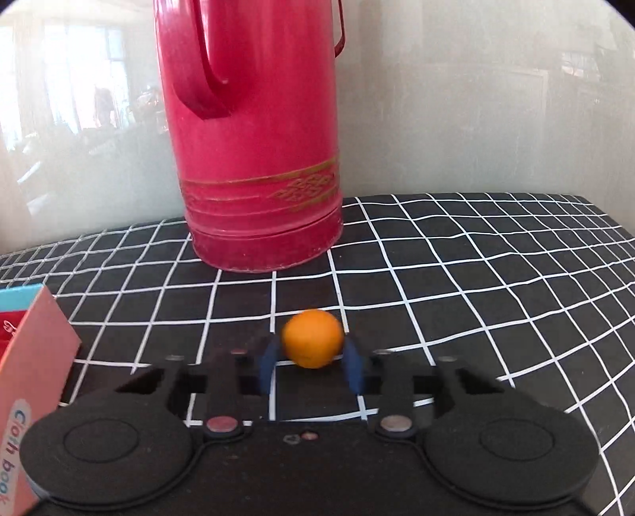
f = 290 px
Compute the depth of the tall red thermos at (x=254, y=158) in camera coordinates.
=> Approximately 7.2 in
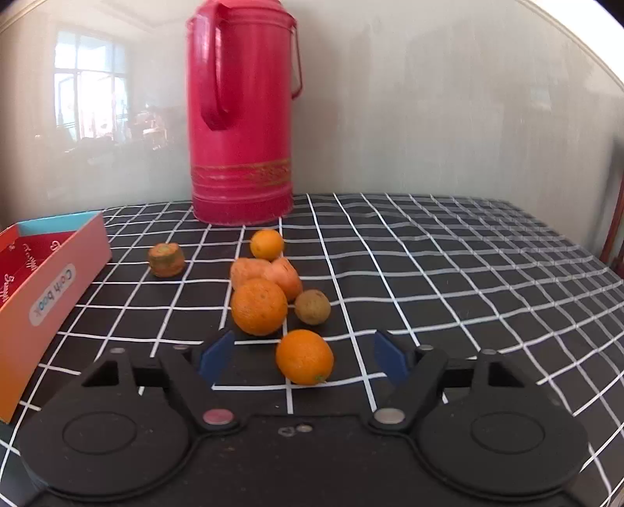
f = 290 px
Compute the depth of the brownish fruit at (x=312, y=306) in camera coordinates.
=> Approximately 7.5 in
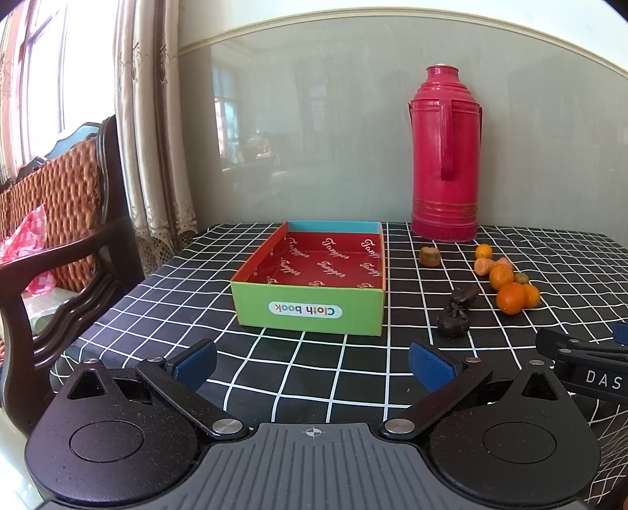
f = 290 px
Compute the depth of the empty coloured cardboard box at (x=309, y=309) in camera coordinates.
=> Approximately 11.5 in
